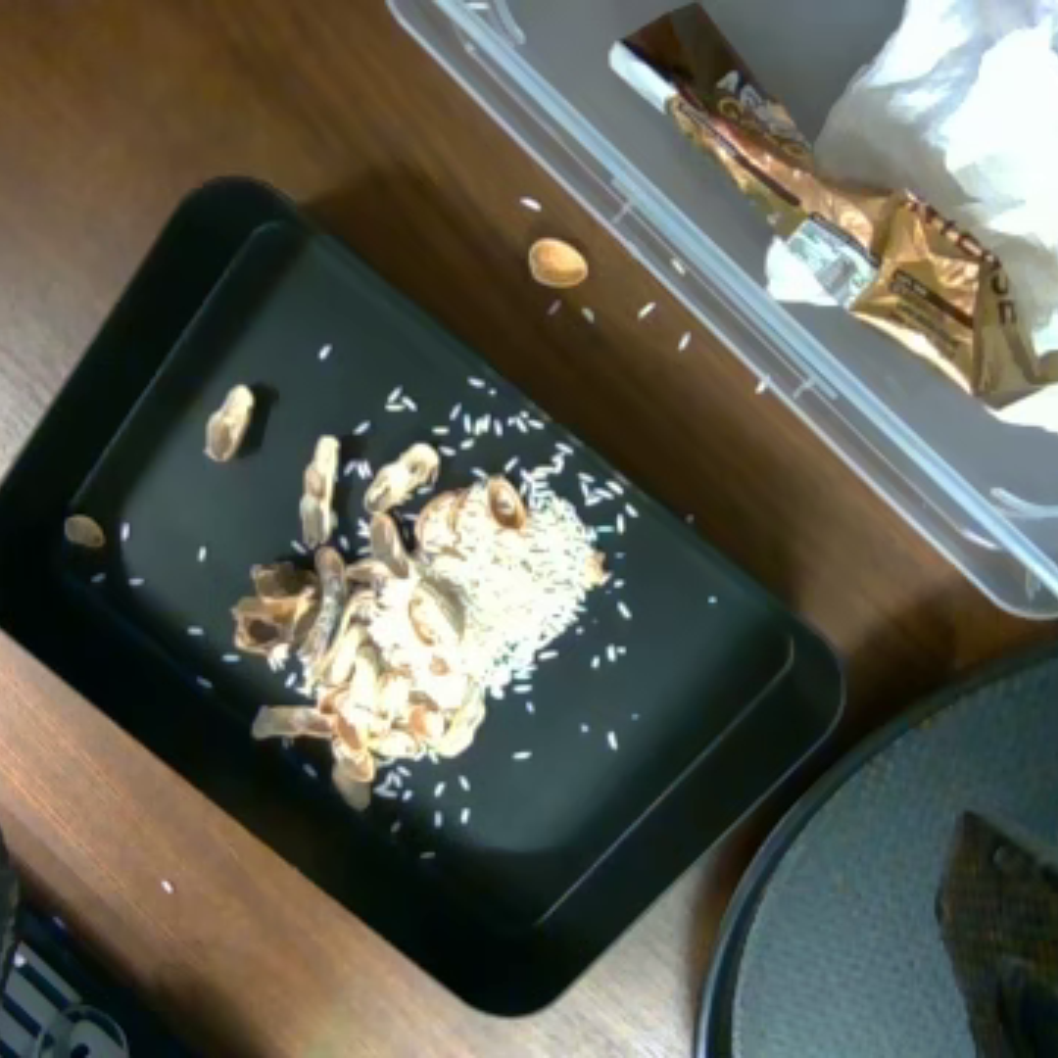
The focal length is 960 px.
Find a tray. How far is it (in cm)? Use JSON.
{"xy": [501, 894], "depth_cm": 38.1}
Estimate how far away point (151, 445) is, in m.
0.364
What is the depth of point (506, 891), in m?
0.381
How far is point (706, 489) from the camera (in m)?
0.339
